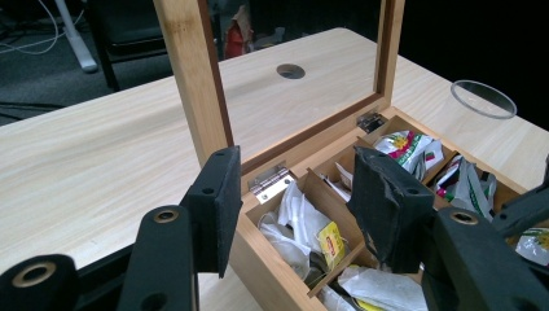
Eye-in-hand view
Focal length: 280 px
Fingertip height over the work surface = 0.16 m
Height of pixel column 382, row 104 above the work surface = 0.08 m
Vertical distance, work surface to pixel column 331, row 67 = 0.13 m
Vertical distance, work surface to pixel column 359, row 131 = 0.07 m
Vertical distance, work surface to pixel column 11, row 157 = 0.00 m
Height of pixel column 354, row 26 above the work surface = 0.16 m
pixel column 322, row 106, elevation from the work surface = 0.10 m
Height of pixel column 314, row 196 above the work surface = 0.06 m
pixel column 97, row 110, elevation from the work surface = 0.00 m
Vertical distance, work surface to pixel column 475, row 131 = 0.07 m
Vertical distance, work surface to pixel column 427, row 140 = 0.07 m
